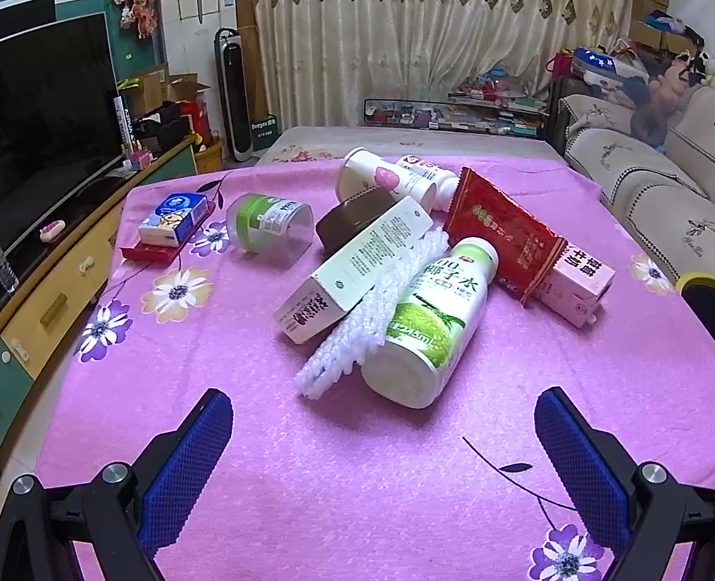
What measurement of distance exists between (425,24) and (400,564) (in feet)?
9.764

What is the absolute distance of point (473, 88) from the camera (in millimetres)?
2397

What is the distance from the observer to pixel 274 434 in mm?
215

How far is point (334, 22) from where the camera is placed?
7.260ft

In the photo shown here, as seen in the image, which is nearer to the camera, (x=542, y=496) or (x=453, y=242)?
(x=542, y=496)

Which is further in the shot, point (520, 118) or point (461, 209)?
point (520, 118)

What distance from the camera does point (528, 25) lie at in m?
1.998

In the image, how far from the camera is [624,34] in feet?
5.681

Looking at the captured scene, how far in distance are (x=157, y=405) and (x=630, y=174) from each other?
69.89 inches

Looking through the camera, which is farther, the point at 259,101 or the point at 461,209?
the point at 259,101

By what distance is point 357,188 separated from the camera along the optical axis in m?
0.350

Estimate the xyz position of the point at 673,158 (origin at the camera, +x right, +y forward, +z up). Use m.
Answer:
(1.749, 1.431, 0.750)

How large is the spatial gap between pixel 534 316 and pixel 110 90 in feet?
7.004

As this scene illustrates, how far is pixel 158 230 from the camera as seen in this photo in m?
0.354

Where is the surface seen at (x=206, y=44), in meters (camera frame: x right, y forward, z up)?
(-1.016, 1.921, 1.610)

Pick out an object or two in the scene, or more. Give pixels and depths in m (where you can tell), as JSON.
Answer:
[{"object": "foam net", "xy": [376, 310]}, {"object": "table", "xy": [357, 529], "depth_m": 0.170}, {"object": "bottle", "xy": [431, 329], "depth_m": 0.201}, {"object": "long carton", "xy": [352, 270], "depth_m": 0.224}, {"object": "snack packet", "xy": [504, 234], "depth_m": 0.290}]

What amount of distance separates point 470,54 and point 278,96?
1507mm

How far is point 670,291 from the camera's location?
0.969 ft
